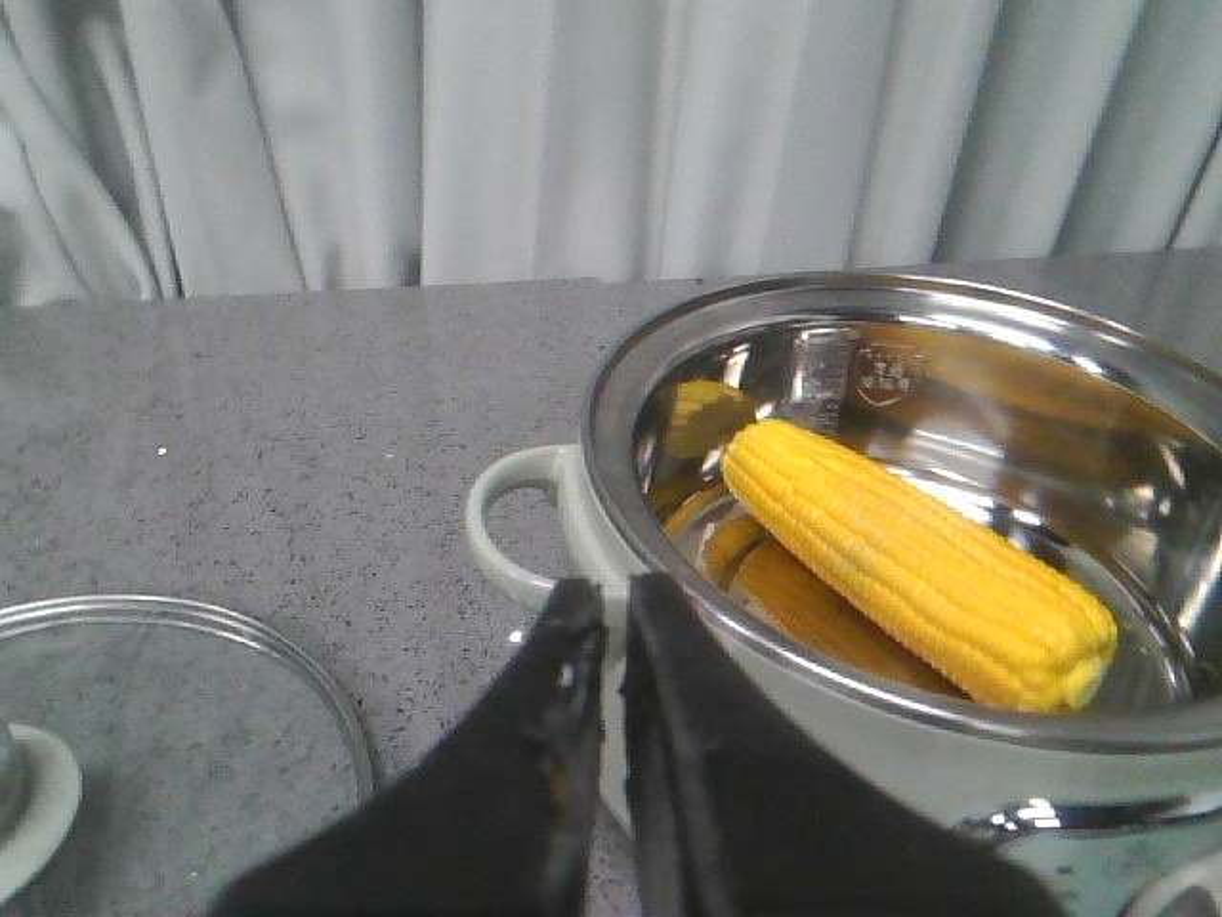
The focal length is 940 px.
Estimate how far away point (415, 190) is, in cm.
63.2
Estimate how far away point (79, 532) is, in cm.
44.4
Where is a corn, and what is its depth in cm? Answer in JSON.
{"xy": [986, 612], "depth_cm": 30.7}
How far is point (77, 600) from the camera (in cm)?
40.8
